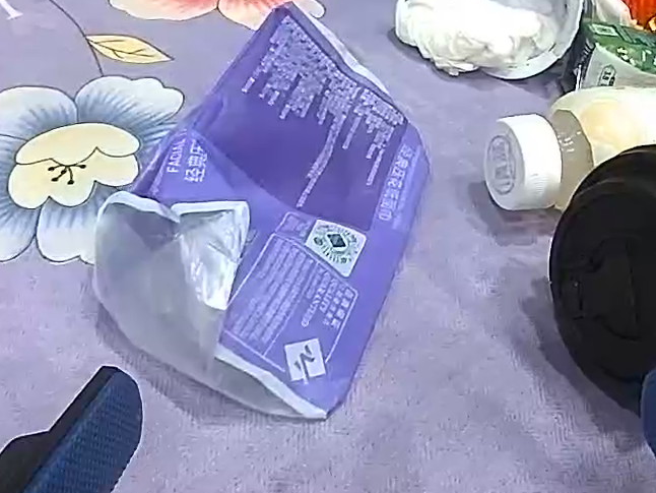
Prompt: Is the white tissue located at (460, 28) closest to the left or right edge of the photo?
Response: right

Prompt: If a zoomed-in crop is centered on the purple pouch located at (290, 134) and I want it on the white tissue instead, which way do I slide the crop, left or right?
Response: right

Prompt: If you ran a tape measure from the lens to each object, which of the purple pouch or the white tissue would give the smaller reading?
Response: the purple pouch

